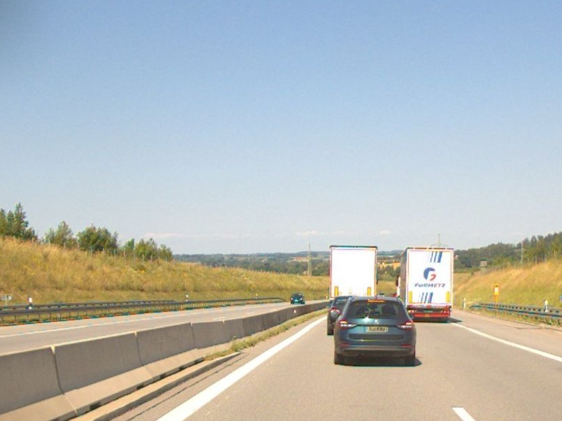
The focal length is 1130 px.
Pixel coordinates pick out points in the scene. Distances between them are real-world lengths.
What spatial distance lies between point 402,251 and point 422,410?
46376 millimetres

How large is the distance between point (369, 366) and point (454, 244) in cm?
3728

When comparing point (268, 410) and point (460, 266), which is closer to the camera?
point (268, 410)

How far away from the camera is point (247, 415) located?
14124 mm

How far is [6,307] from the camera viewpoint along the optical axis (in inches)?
2245

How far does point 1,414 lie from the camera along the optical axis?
10819 mm

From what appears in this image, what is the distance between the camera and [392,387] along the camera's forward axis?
18360mm

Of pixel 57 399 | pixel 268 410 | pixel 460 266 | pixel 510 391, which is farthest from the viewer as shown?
pixel 460 266

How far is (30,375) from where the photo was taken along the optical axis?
39.6 feet

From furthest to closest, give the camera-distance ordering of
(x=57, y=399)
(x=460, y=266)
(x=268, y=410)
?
(x=460, y=266) → (x=268, y=410) → (x=57, y=399)

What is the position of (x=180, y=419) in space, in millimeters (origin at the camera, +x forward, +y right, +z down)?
(13614, -1197, 2404)

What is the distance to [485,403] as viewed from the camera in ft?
52.1

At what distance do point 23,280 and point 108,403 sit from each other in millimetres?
56551

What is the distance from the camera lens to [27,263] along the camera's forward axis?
76.8 m

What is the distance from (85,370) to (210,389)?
3694mm

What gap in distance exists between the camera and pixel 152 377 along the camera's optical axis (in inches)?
710

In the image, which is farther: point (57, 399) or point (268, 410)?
point (268, 410)

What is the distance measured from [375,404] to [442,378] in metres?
5.00

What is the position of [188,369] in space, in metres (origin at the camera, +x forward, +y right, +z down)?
(21.16, -1.72, 2.83)

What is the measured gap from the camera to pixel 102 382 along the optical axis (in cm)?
1491

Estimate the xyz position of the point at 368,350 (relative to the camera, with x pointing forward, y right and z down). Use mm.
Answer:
(22406, 1742, 2652)

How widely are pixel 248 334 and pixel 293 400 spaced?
721 inches
